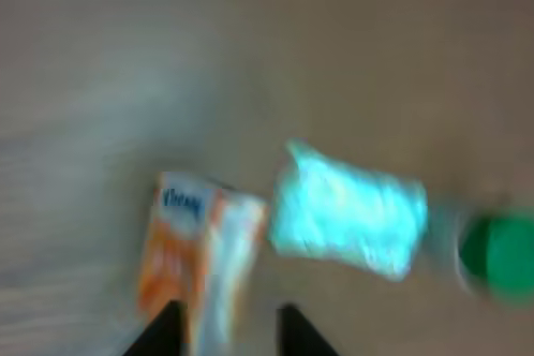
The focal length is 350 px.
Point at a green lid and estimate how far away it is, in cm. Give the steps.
Pixel: (509, 245)
Edges: (500, 296), (515, 210)
Size in the image = sqrt((515 - 500)**2 + (296 - 210)**2) = 87 px
True size ~ 6.2 cm
Depth = focal length * true size / size in the image = 350 * 6.2 / 87 = 24.9 cm
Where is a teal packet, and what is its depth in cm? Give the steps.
Pixel: (350, 216)
Edges: (276, 194), (423, 232)
Size in the image = sqrt((423 - 276)**2 + (232 - 194)**2) = 152 px
True size ~ 12.4 cm
Depth = focal length * true size / size in the image = 350 * 12.4 / 152 = 28.6 cm
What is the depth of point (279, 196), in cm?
28.1
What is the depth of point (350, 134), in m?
0.294
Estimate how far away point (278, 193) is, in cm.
28.2
